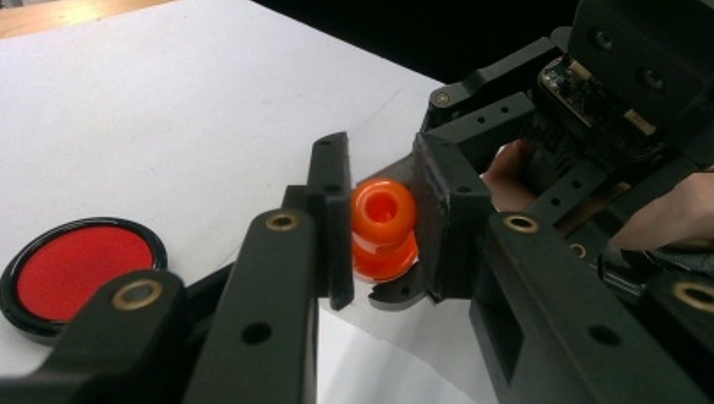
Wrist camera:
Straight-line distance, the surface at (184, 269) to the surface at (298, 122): 0.17m.
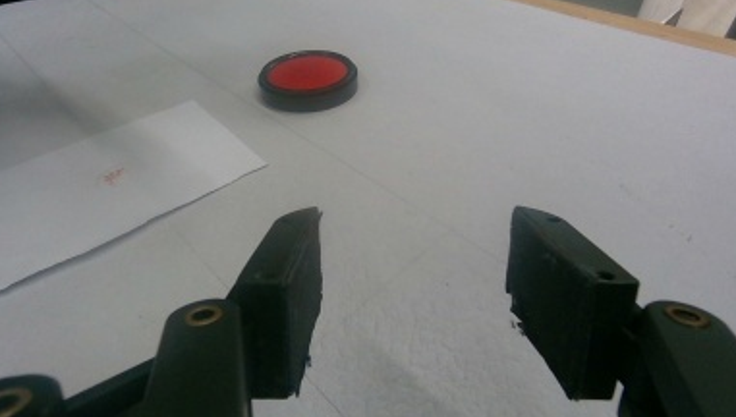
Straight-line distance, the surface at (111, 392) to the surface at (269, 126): 0.22m.
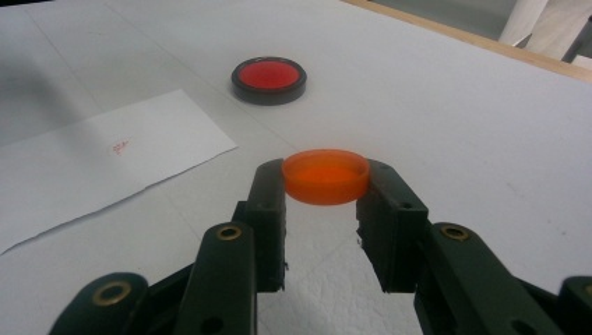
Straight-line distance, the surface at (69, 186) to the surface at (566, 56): 1.72m.
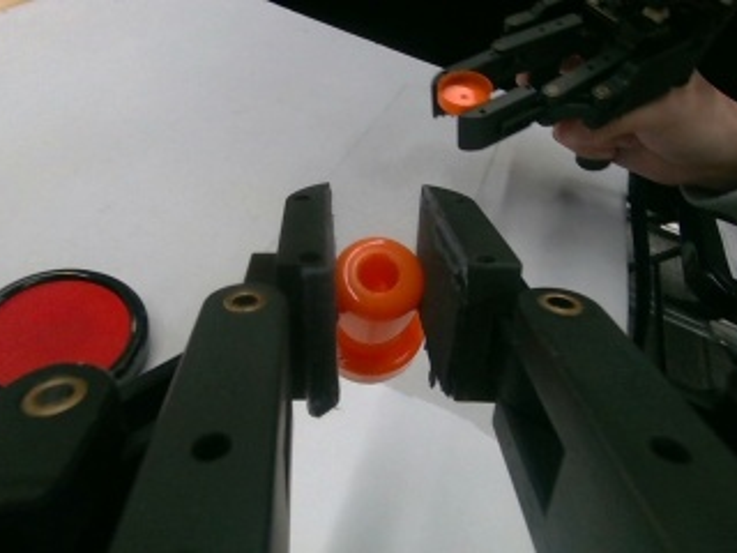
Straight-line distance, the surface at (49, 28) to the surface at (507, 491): 0.44m.
